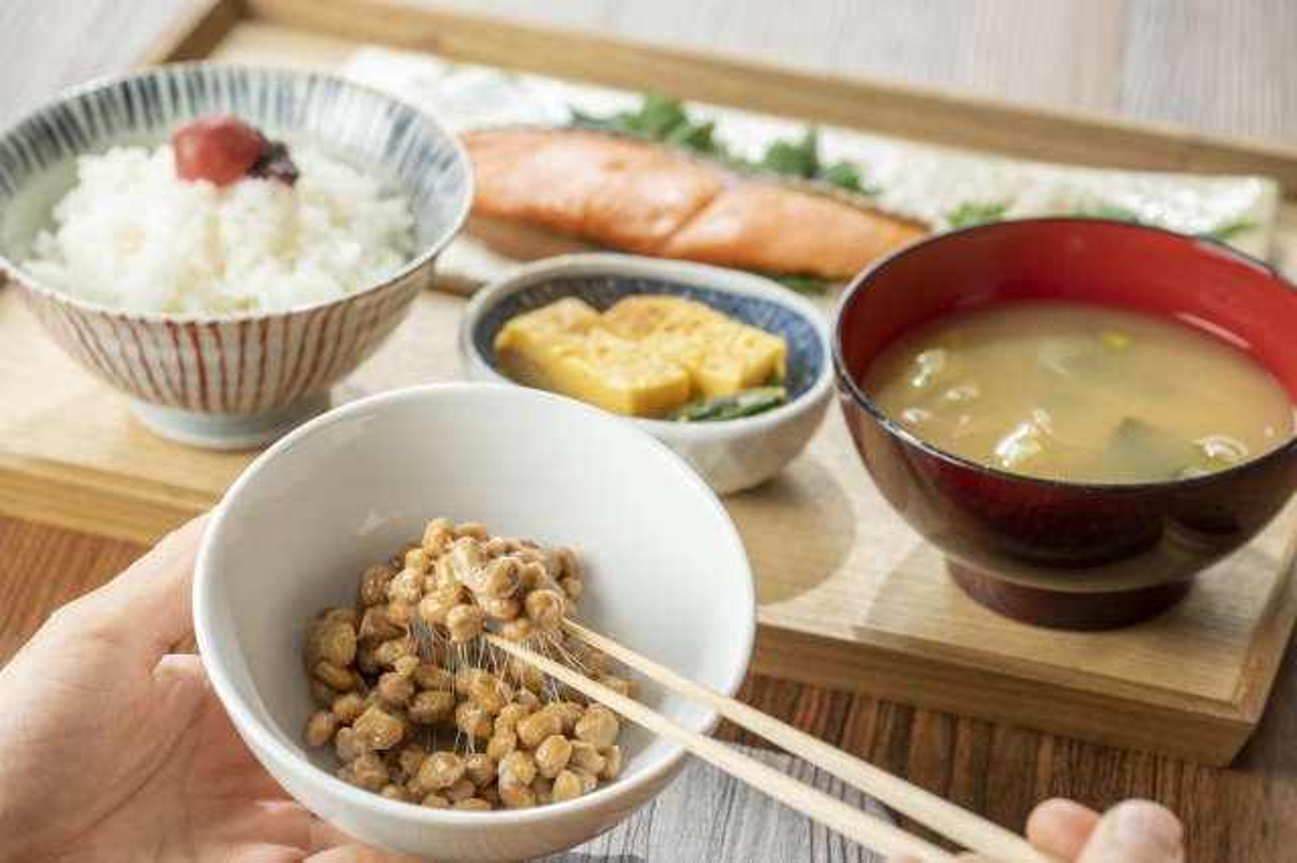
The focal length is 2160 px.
Checking: how far is the grilled salmon fillet located at column 673, row 203 from my camera right now?
62.7 centimetres.
Can you tell me whether the spot at pixel column 227, row 602 or the white ceramic bowl located at column 708, row 286 is closer to the camera?
The spot at pixel column 227, row 602.
Distance of the spot at pixel column 627, row 509 from the lens?
45.9 centimetres.
